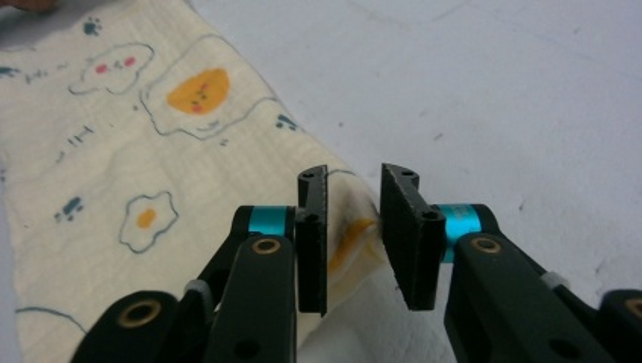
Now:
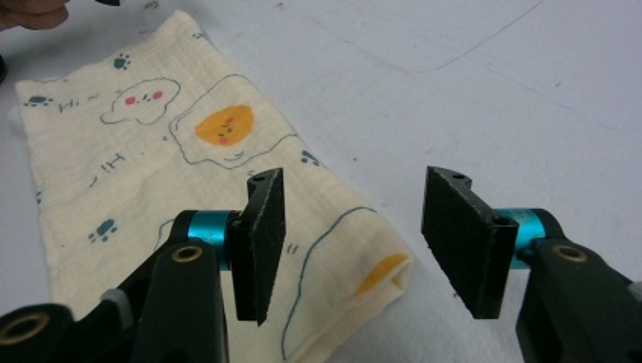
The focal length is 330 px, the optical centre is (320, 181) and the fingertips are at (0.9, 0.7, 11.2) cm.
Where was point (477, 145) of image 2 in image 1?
[479, 105]
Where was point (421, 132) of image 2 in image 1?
[416, 92]
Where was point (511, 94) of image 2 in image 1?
[520, 45]
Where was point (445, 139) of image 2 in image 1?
[443, 99]
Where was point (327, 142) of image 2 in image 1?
[311, 107]
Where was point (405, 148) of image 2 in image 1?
[396, 111]
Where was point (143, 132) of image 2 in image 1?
[113, 102]
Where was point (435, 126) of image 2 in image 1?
[432, 84]
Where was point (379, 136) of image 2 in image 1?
[367, 98]
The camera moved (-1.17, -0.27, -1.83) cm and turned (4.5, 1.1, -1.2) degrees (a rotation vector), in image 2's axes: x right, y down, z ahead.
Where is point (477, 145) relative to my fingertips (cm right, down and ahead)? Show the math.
Same point in image 1: (479, 105)
Lens distortion: small
Without the rotation = (479, 105) rotated by (-4.5, -1.1, 1.2) degrees = (470, 136)
Parallax in y = 136 − 145 = -9 px, too small to triangulate
Depth ≈ 16.6 cm
Right of the camera = (x − centre x) × depth ÷ focal length = (477 − 320) × 16.6 ÷ 330 = 7.9 cm
Down from the camera = (y − centre y) × depth ÷ focal length = (145 − 181) × 16.6 ÷ 330 = -1.8 cm
From the fingertips = (right, down, depth) − fingertips = (7.9, -1.8, 16.6) − (0.9, 0.7, 11.2) = (7.0, -2.5, 5.4) cm
Between the fingers? no
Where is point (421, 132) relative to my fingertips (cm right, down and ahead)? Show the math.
Same point in image 1: (416, 92)
Lens distortion: small
Without the rotation = (416, 92) rotated by (-4.5, -1.1, 1.2) degrees = (409, 122)
Parallax in x = 409 − 421 = -12 px
Pixels from centre = 409 − 320 = 89 px
Depth = (focal length × move right − pixels from centre × move ahead) ÷ parallax = (330 × (-1.17) − 89 × (-1.83)) ÷ (-12) = (-386.1 − (-162.87)) ÷ (-12) = -223.23 ÷ (-12) = 18.6 cm
Right of the camera = (x − centre x) × depth ÷ focal length = (421 − 320) × 18.6 ÷ 330 = 5.7 cm
Down from the camera = (y − centre y) × depth ÷ focal length = (132 − 181) × 18.6 ÷ 330 = -2.8 cm
From the fingertips = (right, down, depth) − fingertips = (5.7, -2.8, 18.6) − (0.9, 0.7, 11.2) = (4.8, -3.5, 7.4) cm
Between the fingers? no
